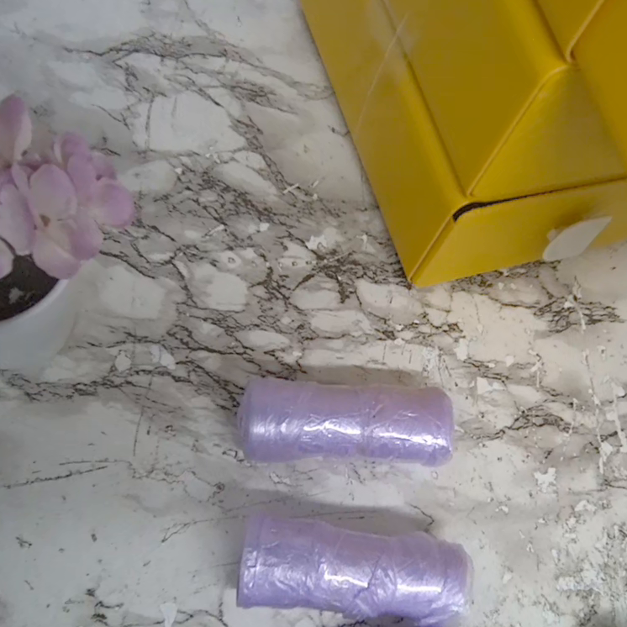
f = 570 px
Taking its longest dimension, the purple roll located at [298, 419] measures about 10 centimetres.
